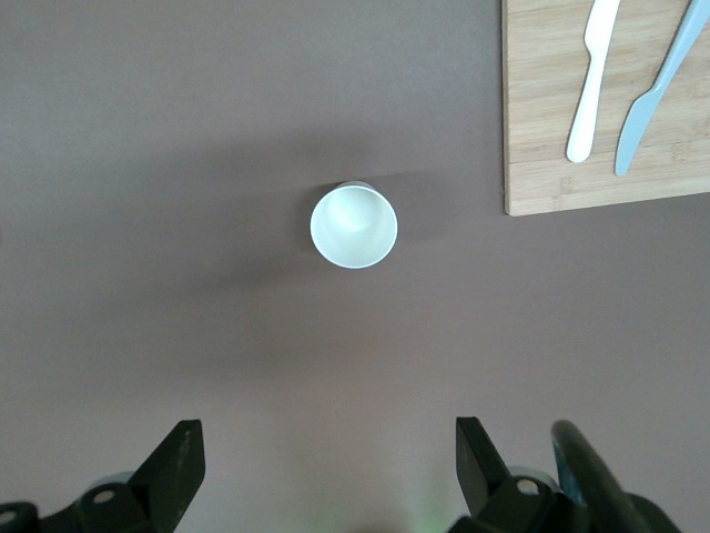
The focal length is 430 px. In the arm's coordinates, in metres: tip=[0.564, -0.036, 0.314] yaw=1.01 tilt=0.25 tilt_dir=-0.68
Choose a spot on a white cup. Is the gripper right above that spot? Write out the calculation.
White cup: at (353, 219)
Spot straight below the gripper: (352, 220)
Gap right in the picture ~ 0.000 m
Gap up in the picture ~ 0.001 m
Picture right, in the arm's axes = (cos(yaw), sin(yaw)) = (cos(1.01), sin(1.01)) = (0.532, 0.847)
Picture up, in the arm's axes = (-sin(yaw), cos(yaw)) = (-0.847, 0.532)
Move = gap right * picture right + gap up * picture up = 0.000 * (0.532, 0.847) + 0.001 * (-0.847, 0.532) = (-0.001, 0.001) m
New position = tip + move = (0.564, -0.036) + (-0.001, 0.001) = (0.563, -0.035) m
Length of the move = sqrt((-0.001)**2 + 0.001**2) = 0.001 m
Lined up (within 0.02 m)? 0.001 < 0.02, so yes
